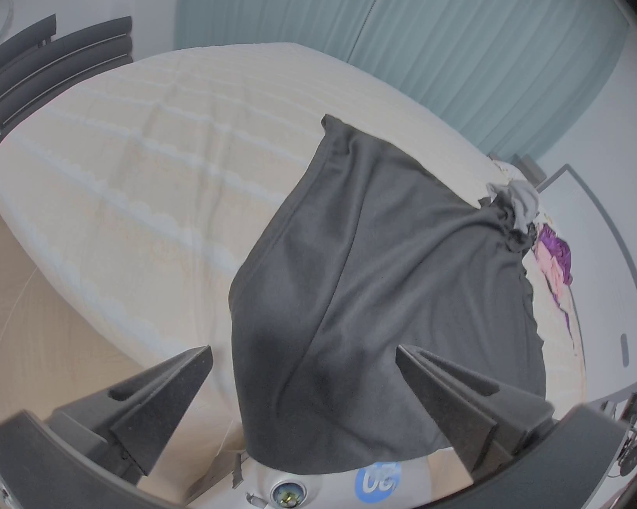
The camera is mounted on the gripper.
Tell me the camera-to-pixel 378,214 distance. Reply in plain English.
The estimated depth of pixel 378,214 from the camera is 222 millimeters.
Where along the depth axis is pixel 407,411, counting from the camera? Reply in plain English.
The range from the camera to pixel 407,411 is 129 millimeters.
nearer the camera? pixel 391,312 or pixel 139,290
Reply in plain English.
Comparing how far pixel 391,312 and pixel 139,290 are from the camera, the nearer is pixel 139,290.
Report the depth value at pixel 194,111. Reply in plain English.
Measured from the camera, pixel 194,111 is 205 millimeters away.
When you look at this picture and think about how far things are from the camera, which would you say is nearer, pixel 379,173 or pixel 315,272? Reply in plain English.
Comparing pixel 379,173 with pixel 315,272, the nearer to the camera is pixel 315,272.
